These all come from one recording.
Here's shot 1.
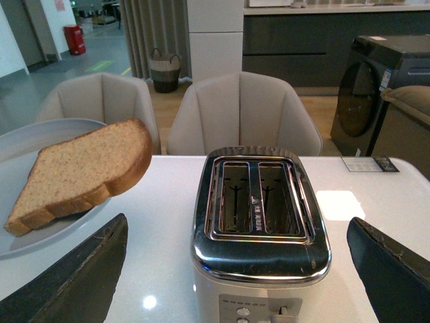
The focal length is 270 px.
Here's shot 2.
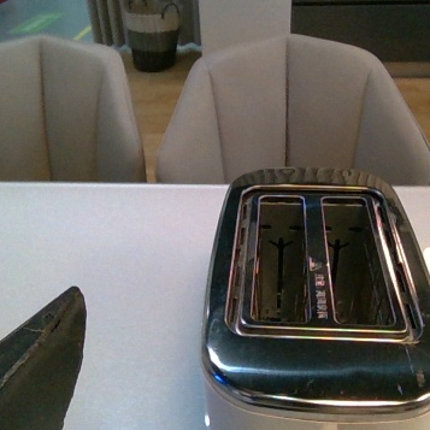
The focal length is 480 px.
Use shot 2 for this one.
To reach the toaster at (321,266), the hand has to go right.
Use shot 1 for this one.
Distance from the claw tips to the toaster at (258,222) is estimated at 0.212 m.
